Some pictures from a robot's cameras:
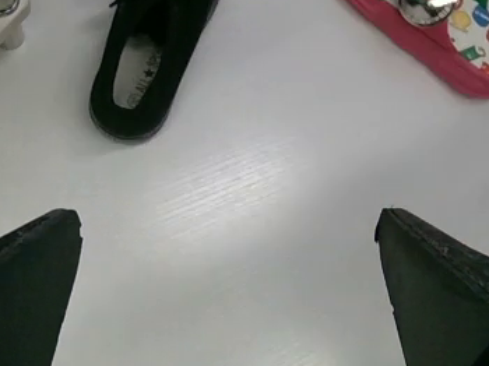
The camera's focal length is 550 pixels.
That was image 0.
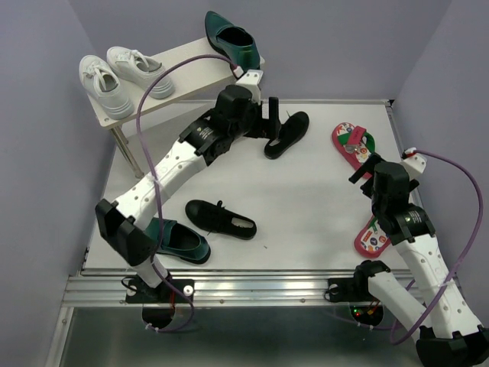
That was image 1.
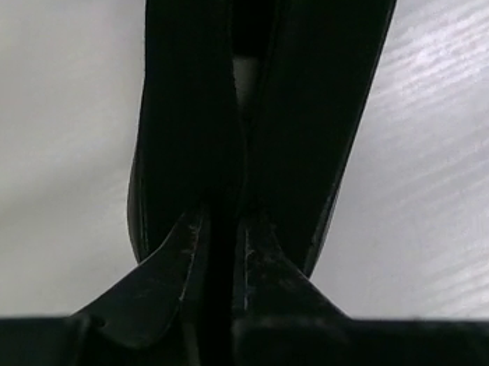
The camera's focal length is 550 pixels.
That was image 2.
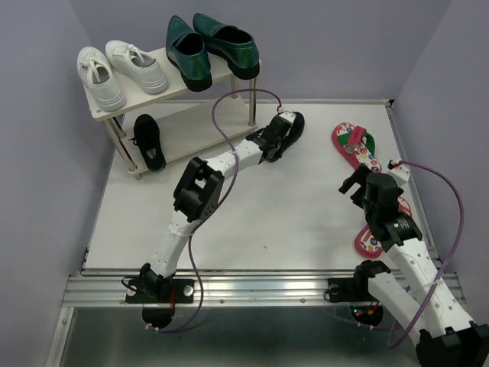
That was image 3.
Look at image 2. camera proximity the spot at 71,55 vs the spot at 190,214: the spot at 190,214
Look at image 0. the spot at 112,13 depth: 481 mm
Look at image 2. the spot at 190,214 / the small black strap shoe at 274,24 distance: 50 mm
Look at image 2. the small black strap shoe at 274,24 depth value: 115 mm
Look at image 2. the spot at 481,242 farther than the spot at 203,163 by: 45 mm
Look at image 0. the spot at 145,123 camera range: 432 mm
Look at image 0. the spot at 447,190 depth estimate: 533 mm
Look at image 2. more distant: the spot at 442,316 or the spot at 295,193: the spot at 442,316
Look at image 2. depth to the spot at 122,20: 186 mm
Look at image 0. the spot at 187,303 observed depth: 450 mm
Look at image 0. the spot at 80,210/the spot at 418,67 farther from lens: the spot at 418,67
